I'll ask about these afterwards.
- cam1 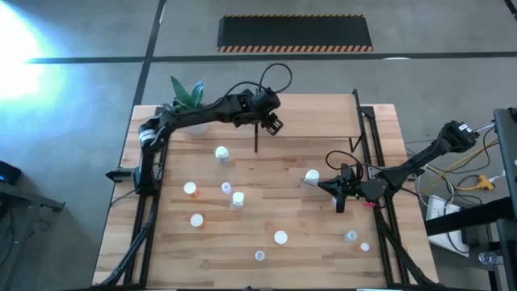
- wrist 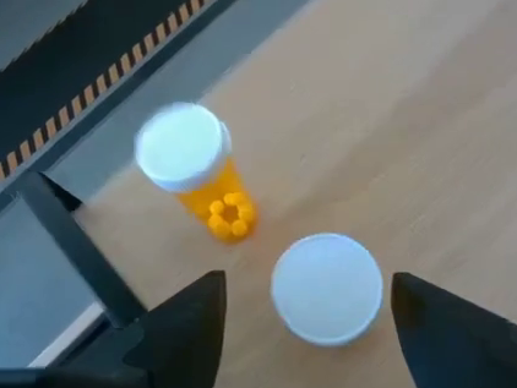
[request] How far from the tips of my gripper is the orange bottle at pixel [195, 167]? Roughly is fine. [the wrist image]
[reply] 46 mm
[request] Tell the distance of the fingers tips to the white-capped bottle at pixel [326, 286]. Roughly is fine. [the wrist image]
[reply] 20 mm
